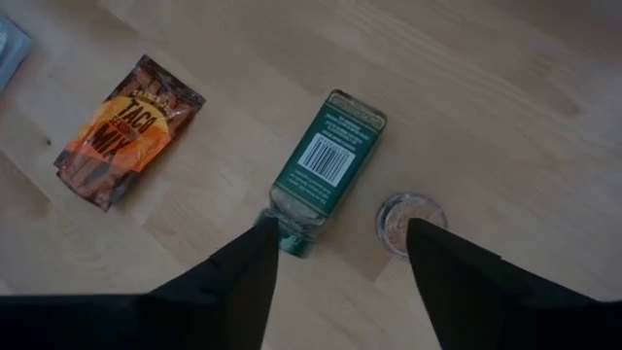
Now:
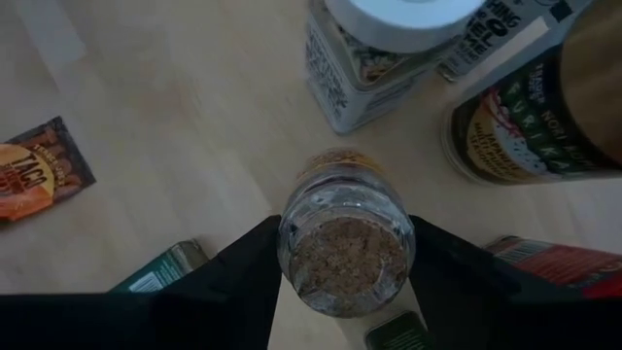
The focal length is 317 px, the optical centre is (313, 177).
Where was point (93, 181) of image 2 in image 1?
[203, 101]
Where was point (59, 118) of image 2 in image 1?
[146, 56]
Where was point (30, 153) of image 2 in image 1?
[132, 99]
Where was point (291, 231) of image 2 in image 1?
moved
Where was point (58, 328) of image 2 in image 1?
on the gripper
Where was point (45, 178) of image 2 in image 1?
[154, 118]
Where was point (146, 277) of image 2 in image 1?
[313, 143]
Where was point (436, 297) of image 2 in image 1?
on the gripper
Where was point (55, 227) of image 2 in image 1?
[183, 166]
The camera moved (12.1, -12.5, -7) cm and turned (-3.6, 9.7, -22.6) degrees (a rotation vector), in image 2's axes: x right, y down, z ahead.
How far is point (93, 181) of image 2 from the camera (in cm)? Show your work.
Match in image 1: (203, 101)
Lens distortion: small
With the camera's turn undone = (203, 101) rotated by (3.6, -9.7, 22.6) degrees = (183, 23)
Parallax in y = 23 - 181 = -158 px
Pixels from centre = 23 - 177 = -154 px
Depth = (focal length * move down - pixels from centre * move ahead) / parallax = (317 * (-12.5) - (-154) * (-7)) / (-158) = (-3962.5 - 1078) / (-158) = -5040.5 / (-158) = 31.9 cm
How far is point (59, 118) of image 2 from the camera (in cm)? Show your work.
Match in image 1: (146, 56)
Lens distortion: small
With the camera's turn undone = (146, 56) rotated by (3.6, -9.7, 22.6) degrees = (139, -55)
Parallax in y = -55 - 118 = -173 px
Pixels from centre = -55 - 177 = -232 px
Depth = (focal length * move down - pixels from centre * move ahead) / parallax = (317 * (-12.5) - (-232) * (-7)) / (-173) = (-3962.5 - 1624) / (-173) = -5586.5 / (-173) = 32.3 cm
